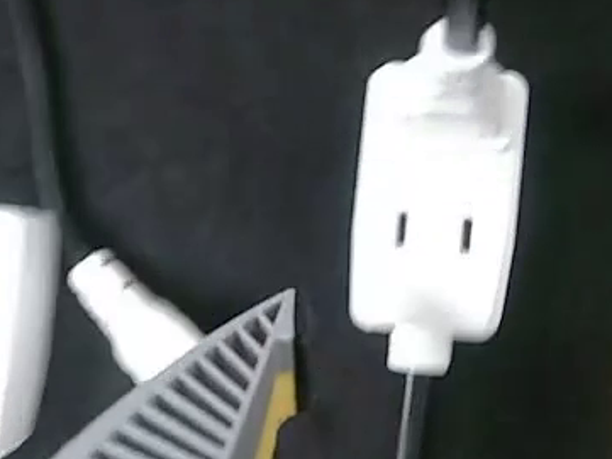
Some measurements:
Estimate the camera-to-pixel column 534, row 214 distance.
6.3 inches
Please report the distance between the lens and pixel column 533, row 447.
6.2 inches
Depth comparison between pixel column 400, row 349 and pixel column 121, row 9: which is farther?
pixel column 121, row 9
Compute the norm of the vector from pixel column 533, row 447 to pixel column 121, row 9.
5.2 inches
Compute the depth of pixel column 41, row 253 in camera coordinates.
6.5 inches
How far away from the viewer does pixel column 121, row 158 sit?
6.9 inches
